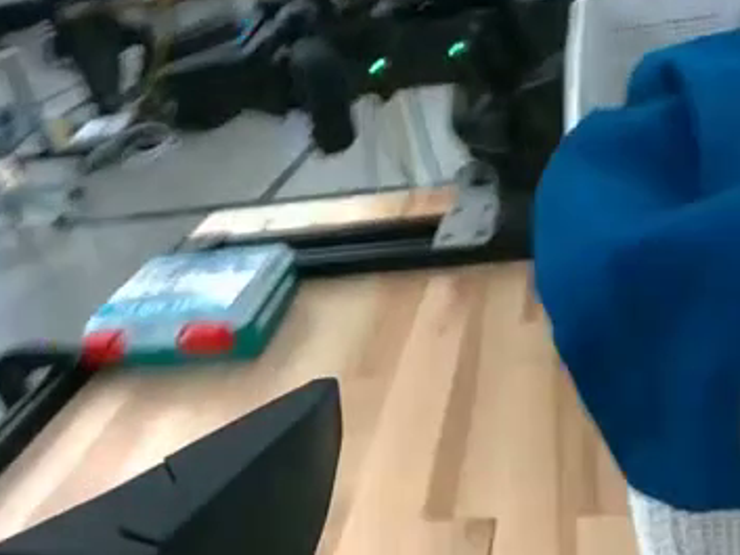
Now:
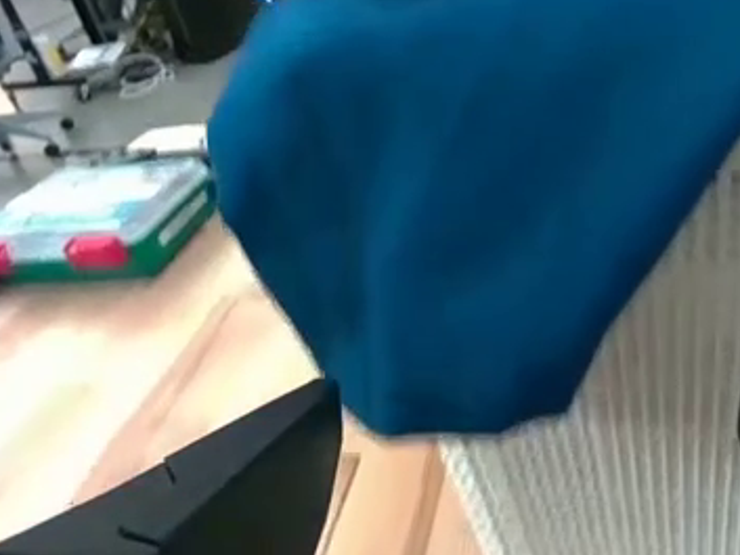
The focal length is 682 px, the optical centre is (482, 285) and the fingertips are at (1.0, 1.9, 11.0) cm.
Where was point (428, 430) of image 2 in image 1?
[722, 507]
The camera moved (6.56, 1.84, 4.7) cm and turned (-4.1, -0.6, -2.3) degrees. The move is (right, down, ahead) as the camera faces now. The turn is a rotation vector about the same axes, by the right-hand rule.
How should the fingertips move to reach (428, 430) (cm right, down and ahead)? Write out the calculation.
Same point in image 1: (722, 507)
Lens distortion: small
Without the rotation = (722, 507) rotated by (4.1, 0.6, 2.3) degrees = (717, 464)
Disparity in x = 717 − 428 = 289 px
Pixels from centre = 717 − 482 = 235 px
Depth = (focal length × move right − pixels from centre × move ahead) / disparity = (682 × 6.56 − 235 × 4.7) / 289 = (4473.92 − 1104.5) / 289 = 3369.42 / 289 = 11.7 cm
Right of the camera = (x − centre x) × depth / focal length = (428 − 482) × 11.7 / 682 = -0.9 cm
Down from the camera = (y − centre y) × depth / focal length = (430 − 285) × 11.7 / 682 = 2.5 cm
Offset = (right, down, depth) − fingertips = (-0.9, 2.5, 11.7) − (1.0, 1.9, 11.0) = (-1.9, 0.6, 0.7) cm
Is that point where the fingertips would close? yes
